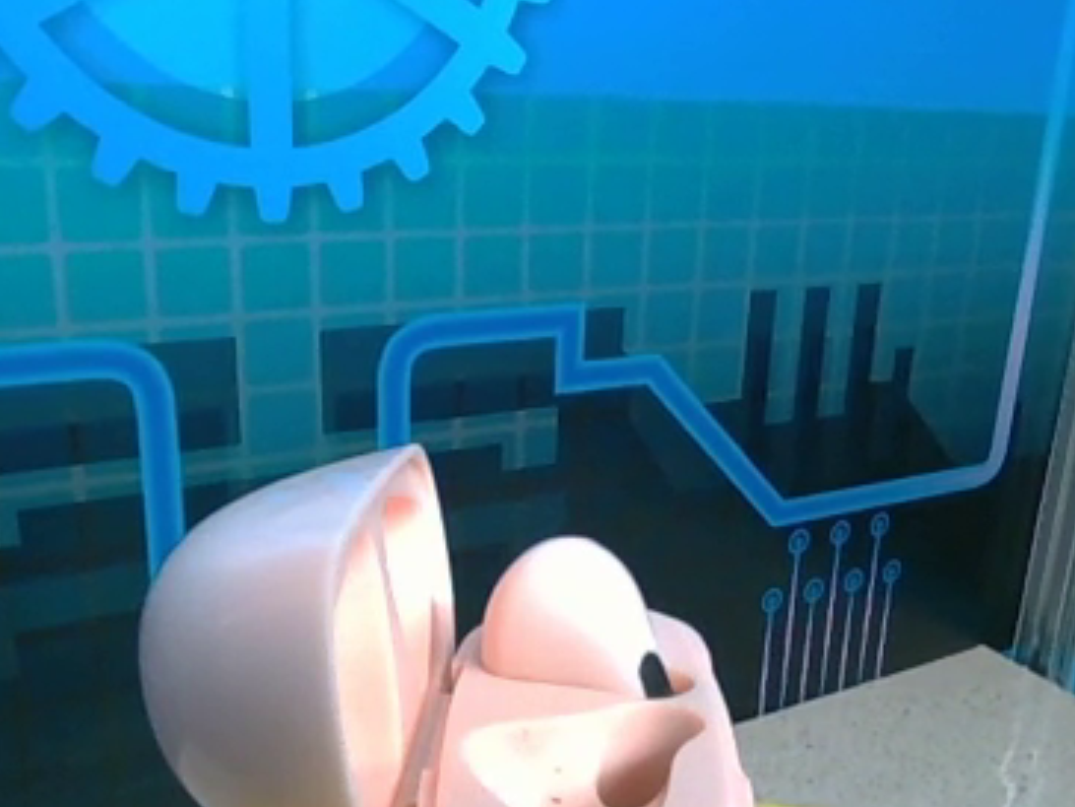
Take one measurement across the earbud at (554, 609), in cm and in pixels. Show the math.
Actual size: about 1.2 cm
Edge pixels: (490, 599), (648, 624)
Apparent size = sqrt((648 - 490)^2 + (624 - 599)^2) = 160 px
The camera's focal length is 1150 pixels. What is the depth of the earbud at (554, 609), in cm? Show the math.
Depth = focal length * actual size / apparent size = 1150 * 1.2 / 160 = 8.6 cm
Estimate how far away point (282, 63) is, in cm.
50.9
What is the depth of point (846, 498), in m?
0.777
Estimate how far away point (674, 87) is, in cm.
61.6
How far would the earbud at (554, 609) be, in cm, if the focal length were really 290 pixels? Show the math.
Depth = focal length * actual size / apparent size = 290 * 1.2 / 160 = 2.2 cm
